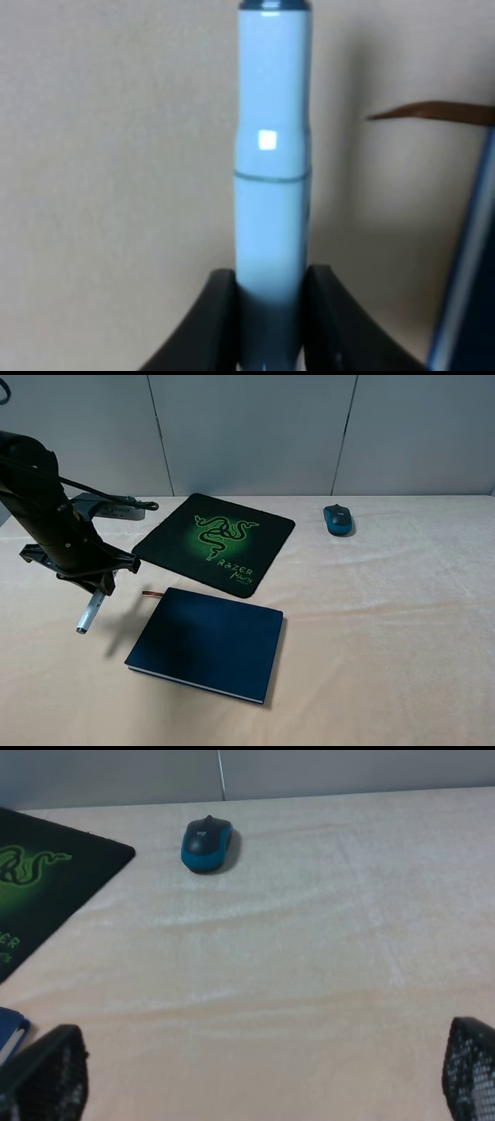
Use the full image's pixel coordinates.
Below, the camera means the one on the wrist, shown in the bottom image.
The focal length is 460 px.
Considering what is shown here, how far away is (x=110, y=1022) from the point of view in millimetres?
431

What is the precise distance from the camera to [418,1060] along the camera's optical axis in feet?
1.25

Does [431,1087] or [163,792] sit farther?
[163,792]

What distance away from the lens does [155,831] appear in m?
0.64

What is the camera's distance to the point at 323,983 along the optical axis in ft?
1.44

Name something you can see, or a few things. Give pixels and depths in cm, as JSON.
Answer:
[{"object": "mouse", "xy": [206, 842], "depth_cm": 54.6}]

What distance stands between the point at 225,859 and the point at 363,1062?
30.6cm

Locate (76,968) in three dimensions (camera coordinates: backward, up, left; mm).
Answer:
(-478, -31, 173)

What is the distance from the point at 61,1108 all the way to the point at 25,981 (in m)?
0.41

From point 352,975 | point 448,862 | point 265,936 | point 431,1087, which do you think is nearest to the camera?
point 431,1087

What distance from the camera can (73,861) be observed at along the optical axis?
59.7 cm

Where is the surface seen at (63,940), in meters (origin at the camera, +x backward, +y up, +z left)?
(-0.507, -0.002, 0.197)

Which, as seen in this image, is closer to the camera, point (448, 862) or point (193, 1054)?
point (193, 1054)

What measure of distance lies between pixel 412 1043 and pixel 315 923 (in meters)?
0.16

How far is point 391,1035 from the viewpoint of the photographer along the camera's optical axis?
1.302 feet

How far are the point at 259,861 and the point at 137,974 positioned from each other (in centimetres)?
21.1

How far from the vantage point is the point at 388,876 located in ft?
1.75

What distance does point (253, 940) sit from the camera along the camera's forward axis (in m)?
0.48
